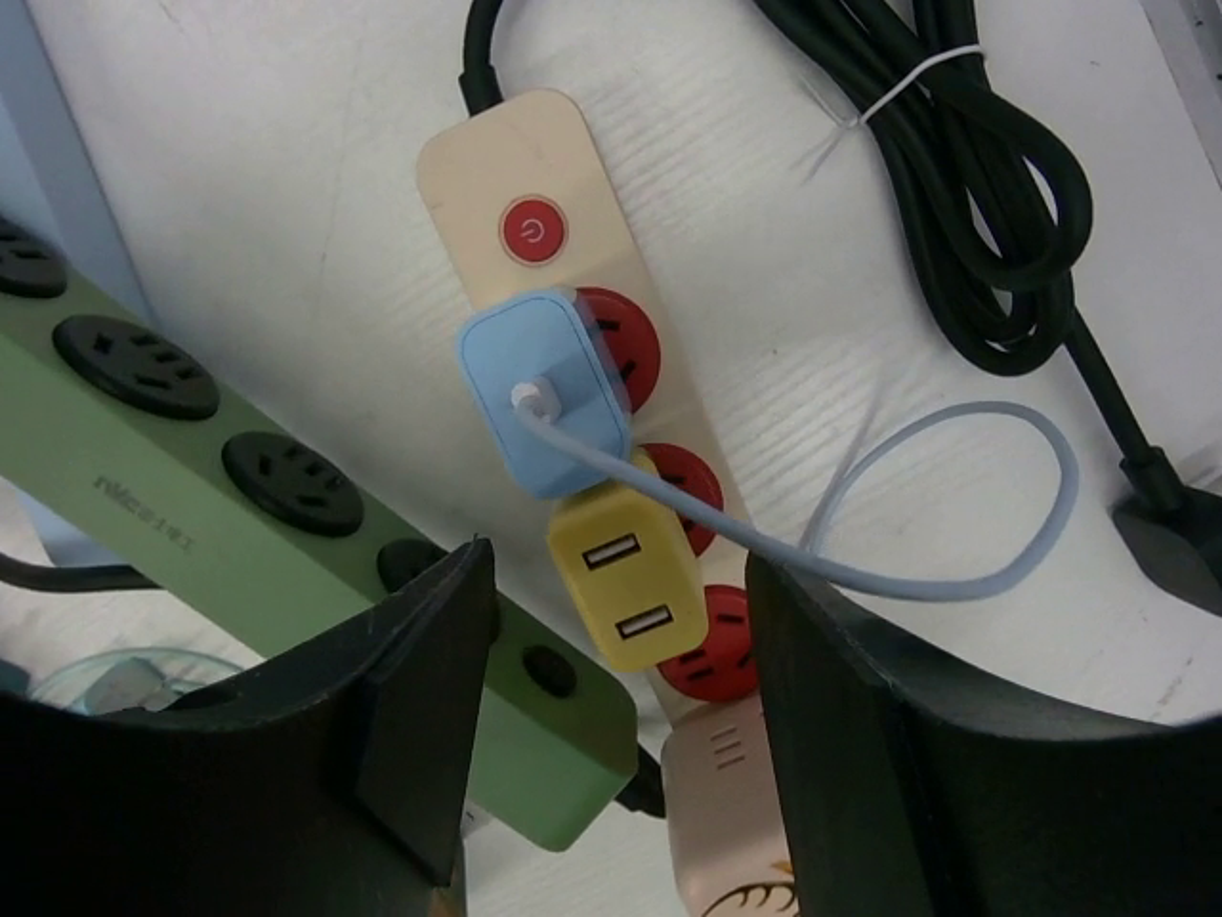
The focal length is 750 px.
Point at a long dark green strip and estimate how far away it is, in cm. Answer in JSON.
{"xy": [193, 449], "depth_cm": 16.7}
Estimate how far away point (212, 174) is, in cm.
21.4
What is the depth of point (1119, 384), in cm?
22.9
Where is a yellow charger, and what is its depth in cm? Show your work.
Pixel: (621, 583)
Opposite edges: (593, 490), (669, 657)
Size in pixels = √((669 − 593)² + (657 − 490)²) = 183 px
Physical size ≈ 4.1 cm
Distance from the camera = focal length × physical size ÷ size in pixels = 750 × 4.1 ÷ 183 = 16.8 cm
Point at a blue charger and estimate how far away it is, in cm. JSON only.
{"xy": [520, 344], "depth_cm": 15.4}
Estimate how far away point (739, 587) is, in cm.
21.5
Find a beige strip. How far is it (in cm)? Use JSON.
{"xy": [526, 172], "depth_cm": 18.7}
